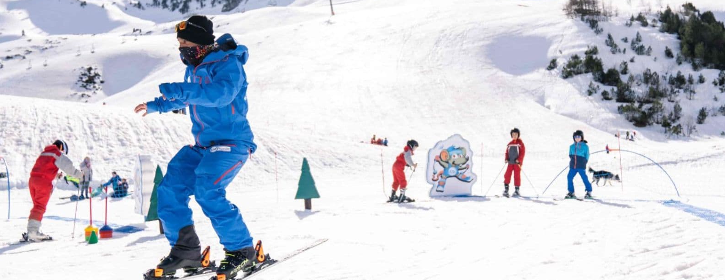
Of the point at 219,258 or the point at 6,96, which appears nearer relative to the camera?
the point at 219,258

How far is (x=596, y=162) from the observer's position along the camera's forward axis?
69.0 feet

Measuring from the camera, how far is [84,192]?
55.8 ft

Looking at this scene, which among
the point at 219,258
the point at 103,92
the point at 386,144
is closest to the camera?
the point at 219,258

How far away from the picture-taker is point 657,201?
38.0 ft

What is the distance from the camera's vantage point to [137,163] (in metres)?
9.58

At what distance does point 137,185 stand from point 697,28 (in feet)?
134

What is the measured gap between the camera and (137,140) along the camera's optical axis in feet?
65.6

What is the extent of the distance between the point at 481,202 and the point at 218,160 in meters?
8.52

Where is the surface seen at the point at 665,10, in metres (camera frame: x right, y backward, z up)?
(23.79, -45.36, 10.14)

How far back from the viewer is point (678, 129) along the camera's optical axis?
30.0 metres

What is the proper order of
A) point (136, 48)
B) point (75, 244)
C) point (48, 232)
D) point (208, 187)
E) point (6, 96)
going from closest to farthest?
point (208, 187) → point (75, 244) → point (48, 232) → point (6, 96) → point (136, 48)

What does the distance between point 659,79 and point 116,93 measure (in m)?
37.3

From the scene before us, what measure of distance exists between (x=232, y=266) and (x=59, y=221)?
27.6 ft

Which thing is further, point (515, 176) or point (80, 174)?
point (515, 176)

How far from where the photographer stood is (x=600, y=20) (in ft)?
144

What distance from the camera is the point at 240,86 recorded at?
434cm

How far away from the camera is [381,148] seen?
23.5 meters

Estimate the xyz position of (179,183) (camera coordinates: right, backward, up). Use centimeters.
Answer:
(-144, -450, -34)

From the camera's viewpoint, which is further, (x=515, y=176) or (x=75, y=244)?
(x=515, y=176)

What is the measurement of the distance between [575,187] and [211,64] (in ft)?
47.4

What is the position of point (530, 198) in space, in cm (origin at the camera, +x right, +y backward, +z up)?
(367, -1266, -129)

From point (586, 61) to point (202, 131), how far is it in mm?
36497
